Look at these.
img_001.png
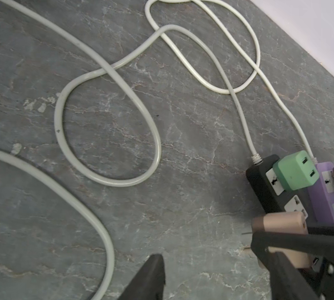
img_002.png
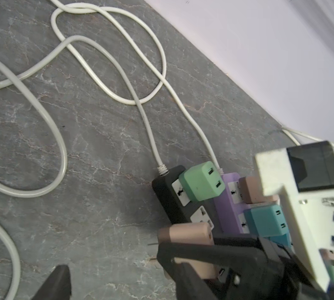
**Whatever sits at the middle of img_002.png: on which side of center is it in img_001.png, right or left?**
right

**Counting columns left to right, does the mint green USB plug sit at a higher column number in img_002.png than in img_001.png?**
no

